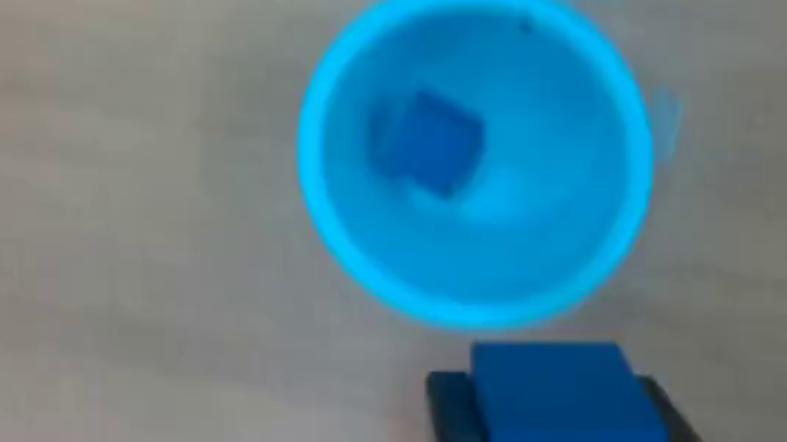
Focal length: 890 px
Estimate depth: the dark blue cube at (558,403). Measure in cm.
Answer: 13.2 cm.
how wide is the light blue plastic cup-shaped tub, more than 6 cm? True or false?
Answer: True.
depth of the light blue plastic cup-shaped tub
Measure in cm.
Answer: 30.0 cm.
